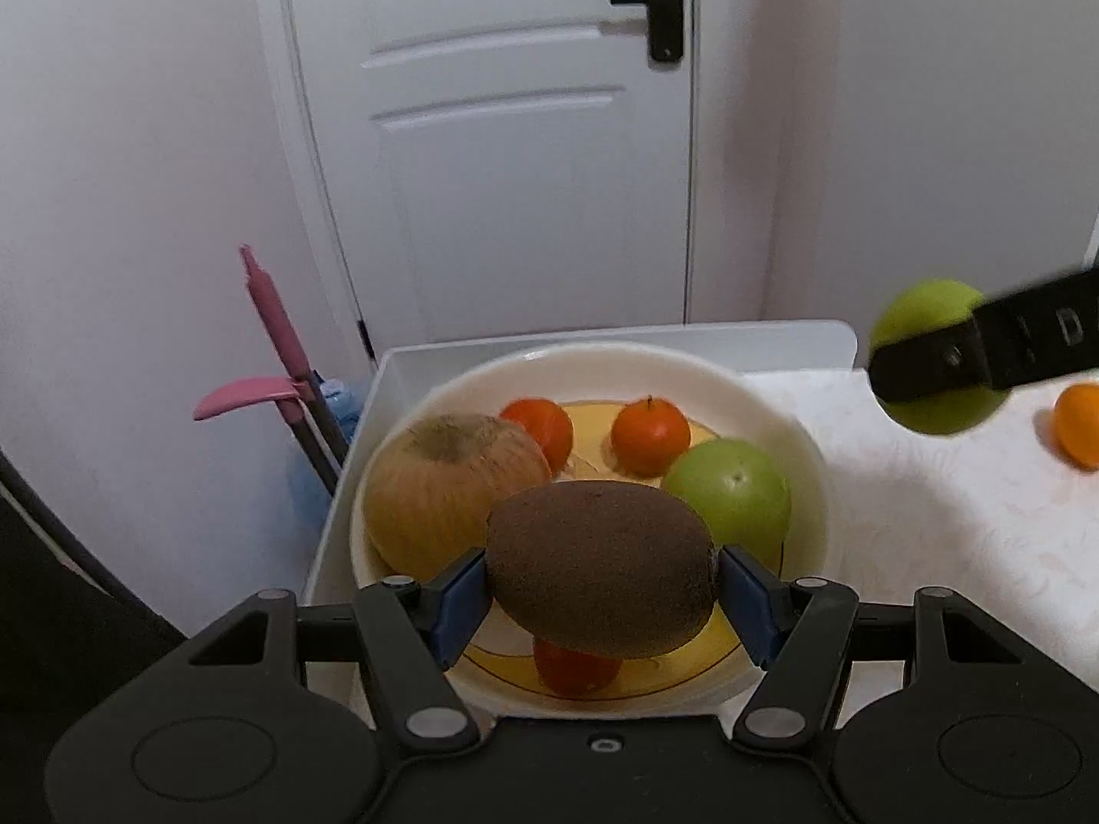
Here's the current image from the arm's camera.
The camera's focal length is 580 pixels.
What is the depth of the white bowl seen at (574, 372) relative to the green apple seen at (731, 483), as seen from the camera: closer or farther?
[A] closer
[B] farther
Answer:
B
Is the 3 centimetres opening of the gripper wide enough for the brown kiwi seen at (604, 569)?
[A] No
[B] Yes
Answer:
A
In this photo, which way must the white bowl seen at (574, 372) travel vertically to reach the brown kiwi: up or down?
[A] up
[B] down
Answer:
B
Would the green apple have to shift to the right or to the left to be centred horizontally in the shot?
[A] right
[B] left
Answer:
B
